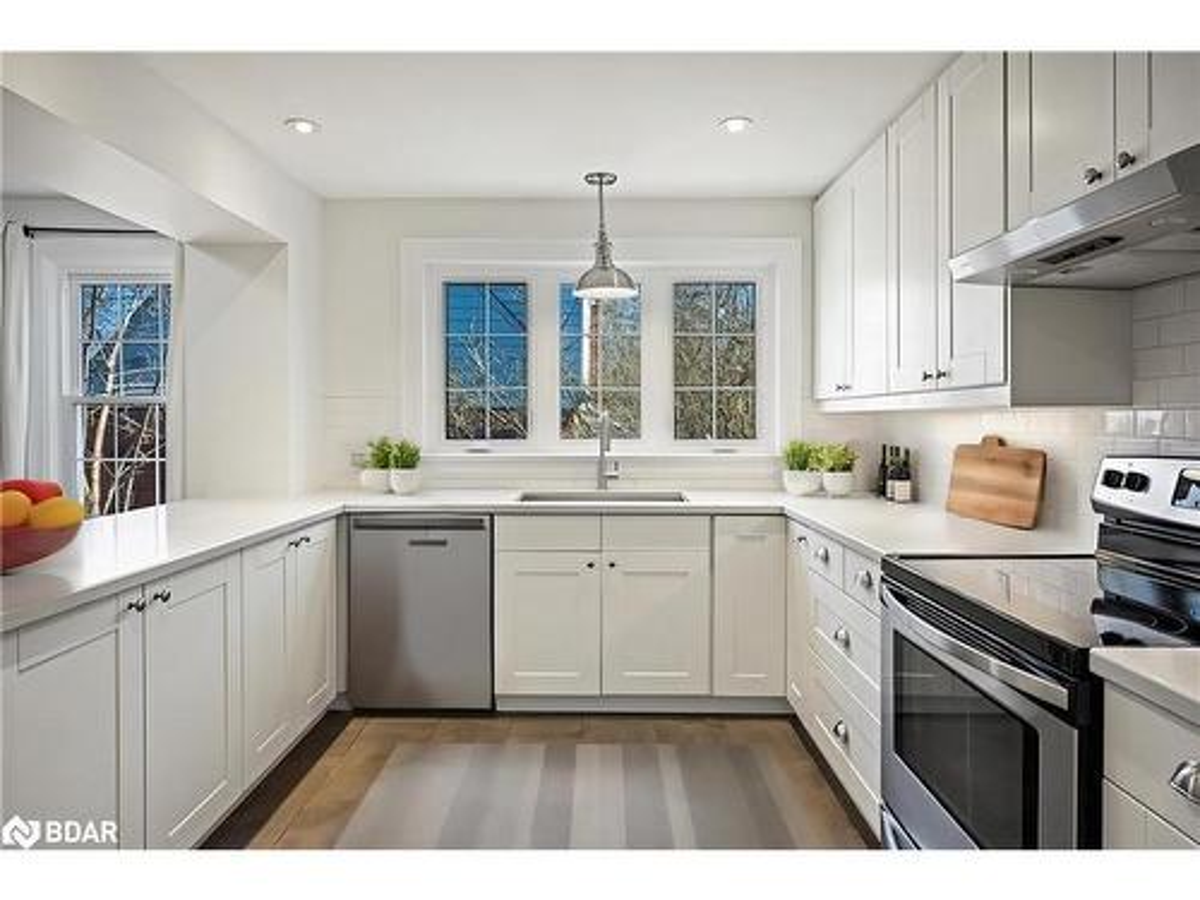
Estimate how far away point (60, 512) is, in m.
1.76
